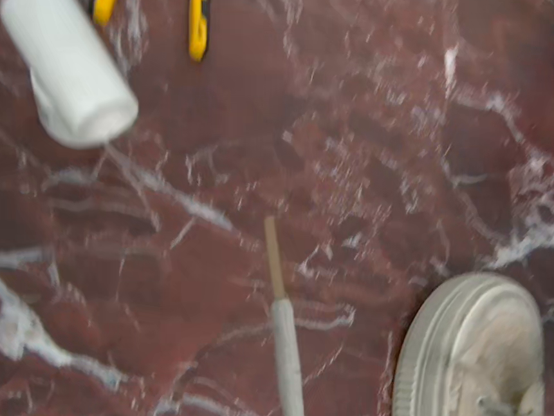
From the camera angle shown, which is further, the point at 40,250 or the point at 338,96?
the point at 338,96

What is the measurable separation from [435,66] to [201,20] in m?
0.209

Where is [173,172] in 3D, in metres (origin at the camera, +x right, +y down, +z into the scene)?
(-0.062, -0.018, 0.271)

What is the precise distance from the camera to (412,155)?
1.147 ft

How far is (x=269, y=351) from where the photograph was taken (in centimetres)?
25.7

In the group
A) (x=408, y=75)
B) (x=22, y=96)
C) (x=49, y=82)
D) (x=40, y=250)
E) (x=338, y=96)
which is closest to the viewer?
(x=49, y=82)

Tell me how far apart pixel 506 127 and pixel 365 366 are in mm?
262

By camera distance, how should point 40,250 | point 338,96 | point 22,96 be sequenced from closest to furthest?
point 40,250
point 22,96
point 338,96

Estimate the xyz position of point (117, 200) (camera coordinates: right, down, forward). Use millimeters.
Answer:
(-90, -2, 254)

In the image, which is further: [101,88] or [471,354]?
[471,354]

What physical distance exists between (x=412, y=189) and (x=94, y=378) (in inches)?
9.92

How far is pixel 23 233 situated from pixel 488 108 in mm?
380

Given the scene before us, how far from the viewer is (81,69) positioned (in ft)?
0.691

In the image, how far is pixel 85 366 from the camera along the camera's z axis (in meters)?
0.220

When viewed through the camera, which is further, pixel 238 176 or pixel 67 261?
pixel 238 176

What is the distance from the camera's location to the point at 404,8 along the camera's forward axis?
398 mm

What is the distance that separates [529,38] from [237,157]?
1.175 ft

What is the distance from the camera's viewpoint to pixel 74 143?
25.5 cm

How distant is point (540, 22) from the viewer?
18.79 inches

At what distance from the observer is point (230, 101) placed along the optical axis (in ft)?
0.992

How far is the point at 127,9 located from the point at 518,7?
39.4cm

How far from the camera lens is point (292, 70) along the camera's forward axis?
1.083 ft

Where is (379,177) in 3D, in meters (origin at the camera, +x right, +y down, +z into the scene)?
(0.078, -0.020, 0.330)
